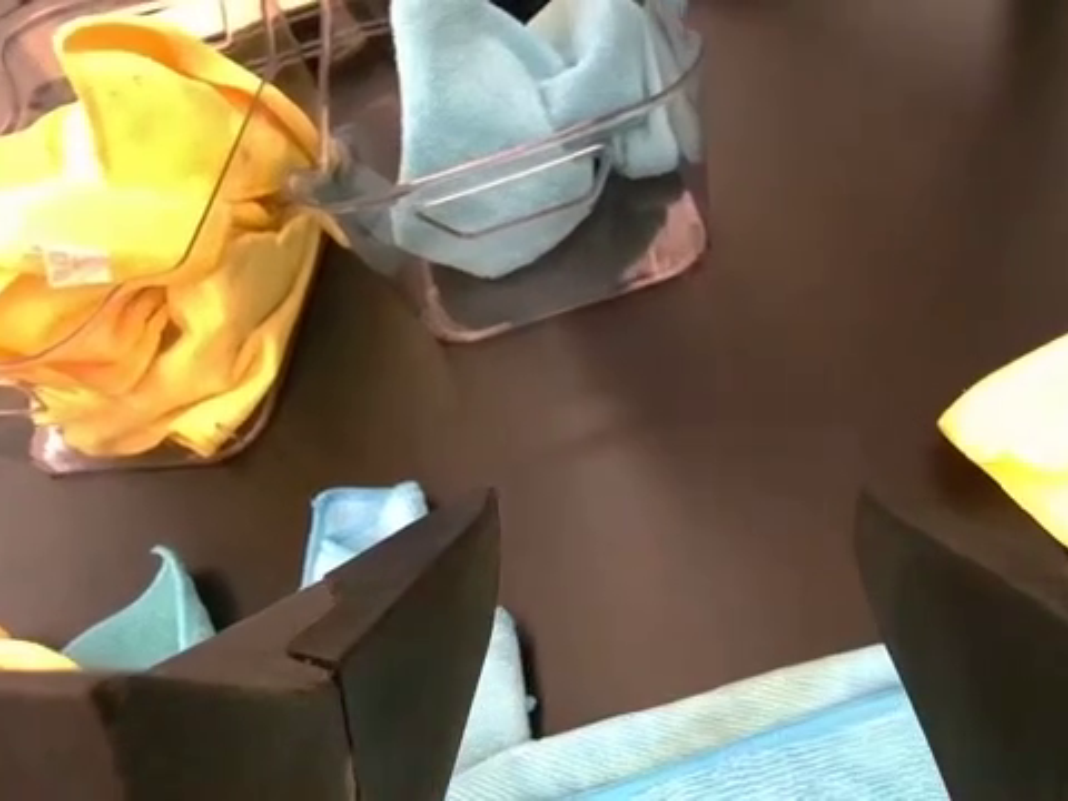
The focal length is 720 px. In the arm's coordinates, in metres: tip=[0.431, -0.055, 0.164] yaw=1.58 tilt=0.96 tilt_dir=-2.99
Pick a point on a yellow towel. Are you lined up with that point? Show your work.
Yellow towel: at (107, 274)
Where the gripper would land if lowered straight down: (746, 727)
Error right in the picture: about -0.227 m
Error up in the picture: about 0.157 m
Picture right, in the arm's axes = (cos(yaw), sin(yaw)) = (cos(1.58), sin(1.58)) = (-0.009, 1.000)
Picture up, in the arm's axes = (-sin(yaw), cos(yaw)) = (-1.000, -0.009)
Move = error right * picture right + error up * picture up = -0.227 * (-0.009, 1.000) + 0.157 * (-1.000, -0.009) = (-0.155, -0.228) m
Target = tip + move = (0.431, -0.055) + (-0.155, -0.228) = (0.276, -0.283) m
Length of the move = sqrt((-0.155)^2 + (-0.228)^2) = 0.276 m
Lined up (within 0.02 m)? 0.276 >= 0.02, so no
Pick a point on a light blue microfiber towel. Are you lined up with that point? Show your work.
Light blue microfiber towel: at (161, 624)
Where the gripper would land if lowered straight down: (746, 727)
Error right in the picture: about -0.236 m
Error up in the picture: about 0.048 m
Picture right, in the arm's axes = (cos(yaw), sin(yaw)) = (cos(1.58), sin(1.58)) = (-0.009, 1.000)
Picture up, in the arm's axes = (-sin(yaw), cos(yaw)) = (-1.000, -0.009)
Move = error right * picture right + error up * picture up = -0.236 * (-0.009, 1.000) + 0.048 * (-1.000, -0.009) = (-0.046, -0.236) m
Target = tip + move = (0.431, -0.055) + (-0.046, -0.236) = (0.385, -0.291) m
Length of the move = sqrt((-0.046)^2 + (-0.236)^2) = 0.240 m
Lined up (within 0.02 m)? 0.240 >= 0.02, so no
